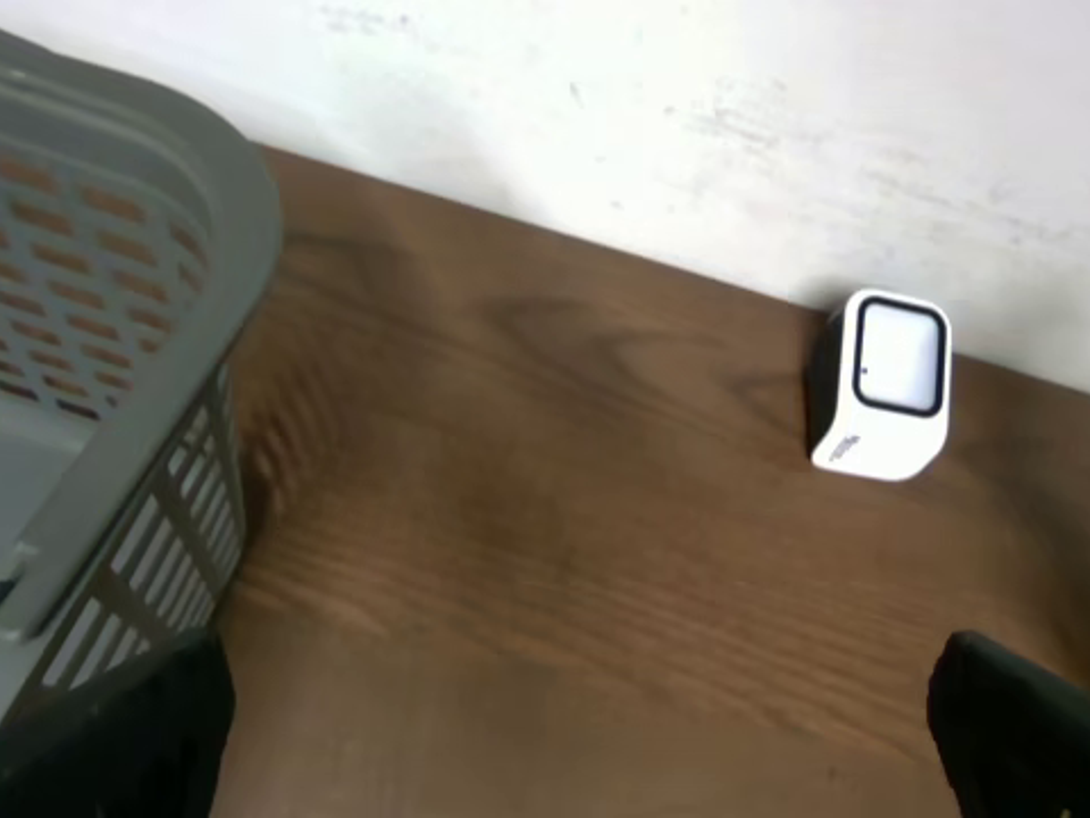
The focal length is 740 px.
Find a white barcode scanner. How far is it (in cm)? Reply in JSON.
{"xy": [879, 364], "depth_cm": 53.4}
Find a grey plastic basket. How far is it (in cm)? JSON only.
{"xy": [62, 201], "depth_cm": 30.4}
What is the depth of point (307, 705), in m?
0.419
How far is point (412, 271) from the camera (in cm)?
58.1
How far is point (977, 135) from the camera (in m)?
0.484
